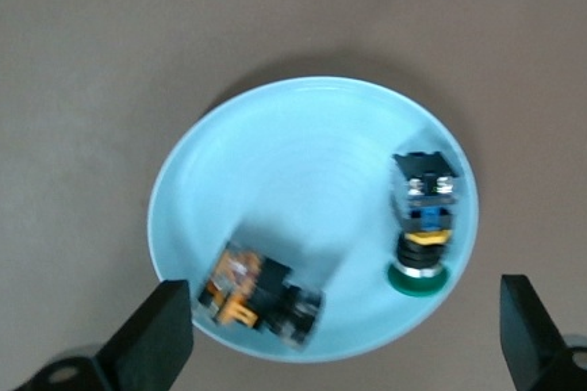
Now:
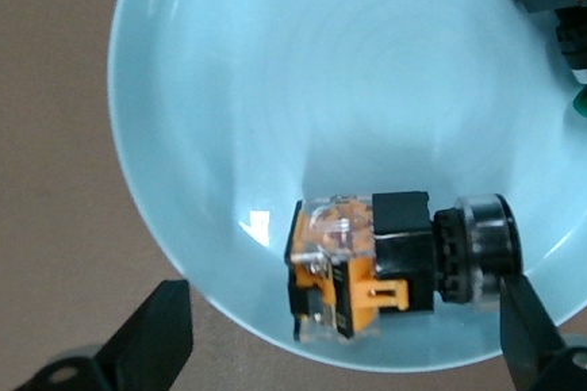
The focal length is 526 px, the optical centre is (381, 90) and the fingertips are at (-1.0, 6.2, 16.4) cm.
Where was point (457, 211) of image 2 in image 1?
[298, 290]
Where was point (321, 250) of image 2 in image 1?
[226, 280]
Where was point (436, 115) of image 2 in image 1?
[317, 232]
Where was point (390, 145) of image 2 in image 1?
[286, 233]
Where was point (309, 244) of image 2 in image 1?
[222, 273]
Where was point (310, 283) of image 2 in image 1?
[212, 292]
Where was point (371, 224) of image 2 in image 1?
[256, 277]
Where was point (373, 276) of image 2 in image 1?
[246, 306]
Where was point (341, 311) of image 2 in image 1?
[219, 312]
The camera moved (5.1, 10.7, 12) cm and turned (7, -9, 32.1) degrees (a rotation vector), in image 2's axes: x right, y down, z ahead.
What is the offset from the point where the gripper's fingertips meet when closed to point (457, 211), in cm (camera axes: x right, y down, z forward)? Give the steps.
Same point in image 1: (298, 290)
Lens distortion: small
Corrected for the turn = (298, 290) rotated by (-7, 9, -32.1) degrees = (519, 357)
Disparity in y = 357 - 211 = 146 px
Pixels from centre = 357 - 90 = 267 px
Depth = (focal length * move down - pixels from centre * move ahead) / disparity = (526 * 10.7 - 267 * 12) / 146 = (5628.2 - 3204) / 146 = 2424.2 / 146 = 16.6 cm
Right of the camera = (x - centre x) * depth / focal length = (457 - 381) * 16.6 / 526 = 2.4 cm
Down from the camera = (y - centre y) * depth / focal length = (211 - 90) * 16.6 / 526 = 3.8 cm
From the fingertips = (right, down, depth) - fingertips = (2.4, 3.8, 16.6) - (-1.0, 6.2, 16.4) = (3.4, -2.4, 0.2) cm
Between the fingers? no
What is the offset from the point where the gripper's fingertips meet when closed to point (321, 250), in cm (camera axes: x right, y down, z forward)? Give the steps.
Same point in image 1: (226, 280)
Lens distortion: small
Corrected for the turn = (226, 280) rotated by (-7, 9, -32.1) degrees = (448, 383)
Disparity in y = 383 - 250 = 133 px
Pixels from centre = 383 - 90 = 293 px
Depth = (focal length * move down - pixels from centre * move ahead) / disparity = (526 * 10.7 - 293 * 12) / 133 = (5628.2 - 3516) / 133 = 2112.2 / 133 = 15.9 cm
Right of the camera = (x - centre x) * depth / focal length = (321 - 381) * 15.9 / 526 = -1.8 cm
Down from the camera = (y - centre y) * depth / focal length = (250 - 90) * 15.9 / 526 = 4.8 cm
From the fingertips = (right, down, depth) - fingertips = (-1.8, 4.8, 15.9) - (-1.0, 6.2, 16.4) = (-0.8, -1.4, -0.5) cm
Between the fingers? maybe
